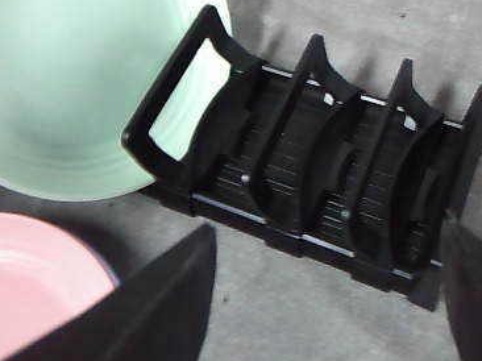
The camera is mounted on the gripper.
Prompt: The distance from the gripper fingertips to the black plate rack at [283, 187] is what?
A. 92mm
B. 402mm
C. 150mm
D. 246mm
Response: D. 246mm

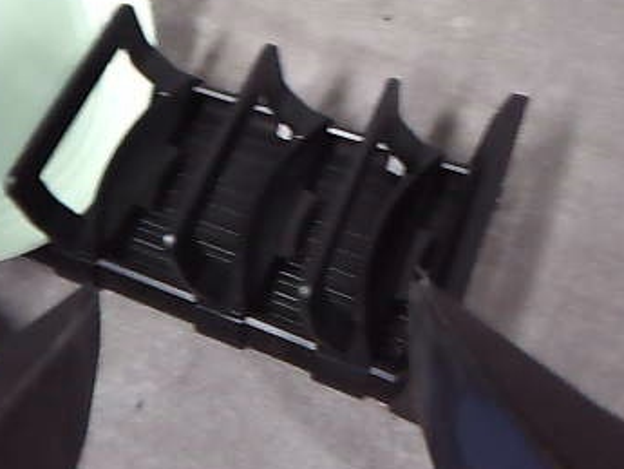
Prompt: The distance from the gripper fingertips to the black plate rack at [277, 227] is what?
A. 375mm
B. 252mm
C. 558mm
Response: B. 252mm

